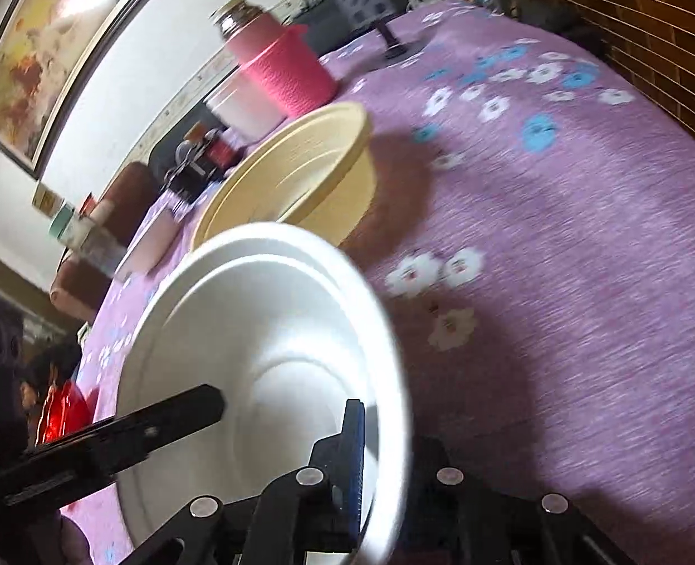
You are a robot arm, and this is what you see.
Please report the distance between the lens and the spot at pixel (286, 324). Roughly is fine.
15 centimeters
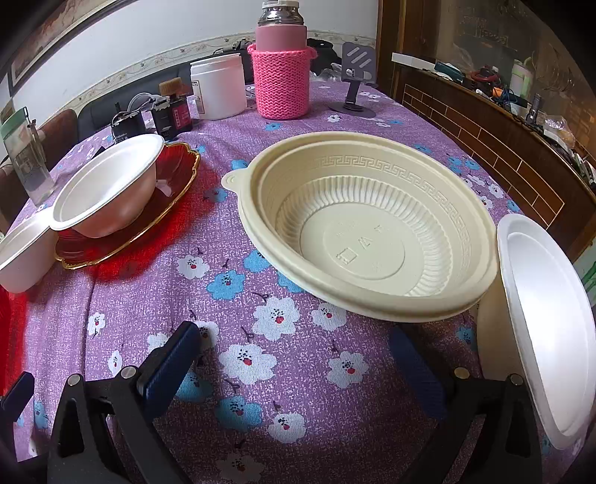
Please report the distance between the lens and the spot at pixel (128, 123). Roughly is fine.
24 centimeters
